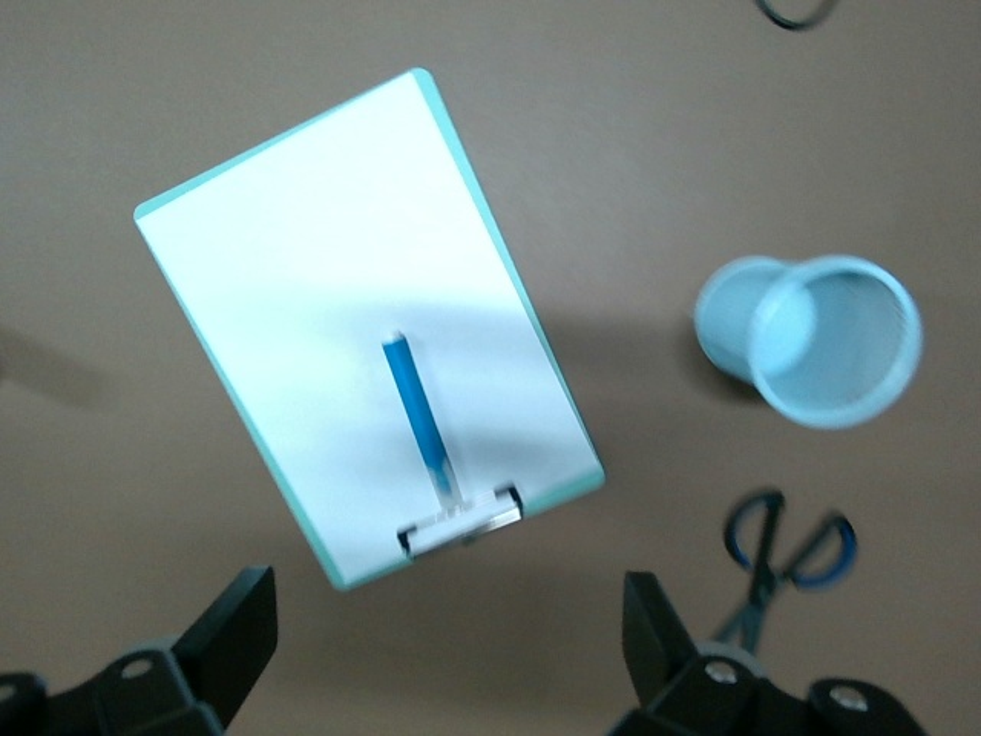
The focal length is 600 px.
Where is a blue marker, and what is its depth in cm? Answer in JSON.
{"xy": [396, 351], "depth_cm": 40.1}
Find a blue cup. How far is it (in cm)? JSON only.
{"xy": [822, 333], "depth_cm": 38.9}
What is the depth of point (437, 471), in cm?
42.3
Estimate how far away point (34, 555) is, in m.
0.45
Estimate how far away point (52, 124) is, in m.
0.39
